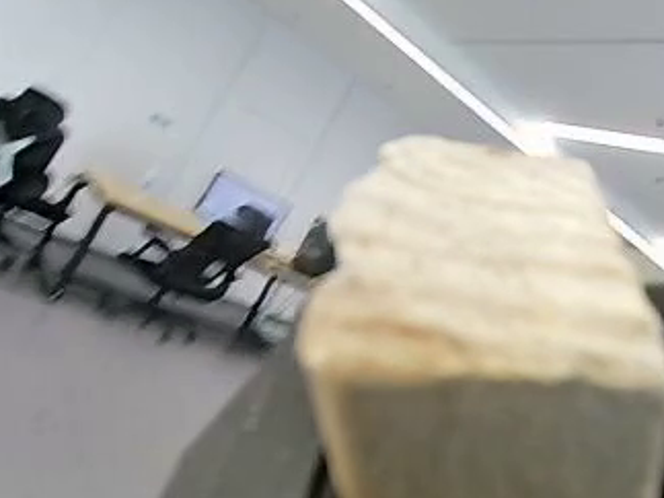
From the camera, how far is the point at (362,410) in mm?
Approximately 55 mm.
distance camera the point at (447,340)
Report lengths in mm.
It's 54 mm away.
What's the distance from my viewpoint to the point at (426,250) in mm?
63 mm.
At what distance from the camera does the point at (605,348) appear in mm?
The camera is 52 mm from the point at (605,348).
